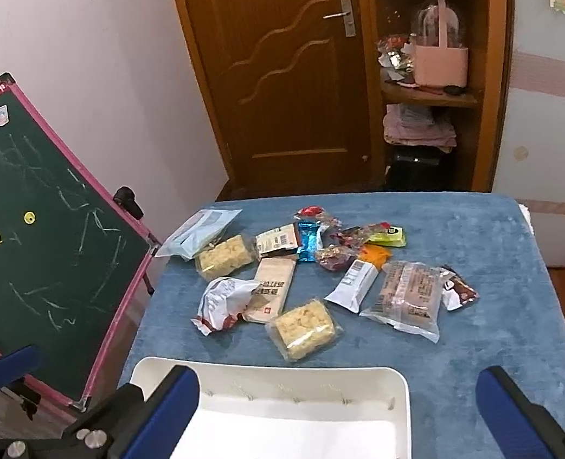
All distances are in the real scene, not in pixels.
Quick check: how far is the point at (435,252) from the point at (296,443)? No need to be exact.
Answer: 35 centimeters
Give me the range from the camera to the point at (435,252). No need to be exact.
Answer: 48 centimeters
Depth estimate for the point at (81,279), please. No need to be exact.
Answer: 69 centimeters
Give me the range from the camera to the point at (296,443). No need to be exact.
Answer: 32 centimeters
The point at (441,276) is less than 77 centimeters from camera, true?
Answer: yes
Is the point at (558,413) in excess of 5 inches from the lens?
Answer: yes
